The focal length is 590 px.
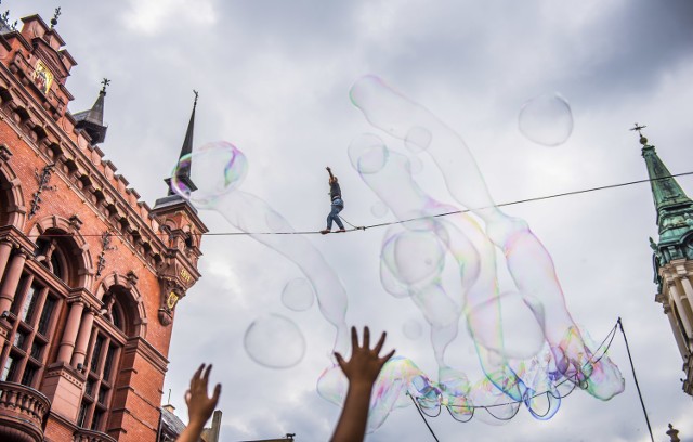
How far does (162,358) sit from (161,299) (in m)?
2.17

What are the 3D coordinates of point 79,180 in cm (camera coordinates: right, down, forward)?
(-855, -130, 1880)

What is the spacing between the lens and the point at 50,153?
17.8 m

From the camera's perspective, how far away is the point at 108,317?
64.0 ft

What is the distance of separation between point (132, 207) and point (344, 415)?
64.9 ft

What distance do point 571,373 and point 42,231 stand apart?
1454cm

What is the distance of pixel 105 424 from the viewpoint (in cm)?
1802

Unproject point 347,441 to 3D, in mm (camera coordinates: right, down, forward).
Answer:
(3, 1084, 2889)

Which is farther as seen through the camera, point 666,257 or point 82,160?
point 666,257

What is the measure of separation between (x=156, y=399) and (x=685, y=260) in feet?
132

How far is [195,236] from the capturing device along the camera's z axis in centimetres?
2441

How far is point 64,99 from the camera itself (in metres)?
19.2

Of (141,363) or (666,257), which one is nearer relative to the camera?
(141,363)

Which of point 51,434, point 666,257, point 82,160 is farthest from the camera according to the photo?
point 666,257

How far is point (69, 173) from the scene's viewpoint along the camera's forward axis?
728 inches

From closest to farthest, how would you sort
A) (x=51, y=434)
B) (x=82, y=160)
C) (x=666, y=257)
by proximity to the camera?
1. (x=51, y=434)
2. (x=82, y=160)
3. (x=666, y=257)

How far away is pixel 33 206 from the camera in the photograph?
16641 mm

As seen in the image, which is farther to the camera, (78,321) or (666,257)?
(666,257)

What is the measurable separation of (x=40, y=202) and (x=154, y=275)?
18.8 feet

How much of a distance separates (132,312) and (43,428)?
565 cm

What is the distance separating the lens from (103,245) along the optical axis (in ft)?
63.3

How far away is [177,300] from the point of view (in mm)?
22312

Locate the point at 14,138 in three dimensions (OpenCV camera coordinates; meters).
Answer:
(-9.39, -2.34, 16.61)
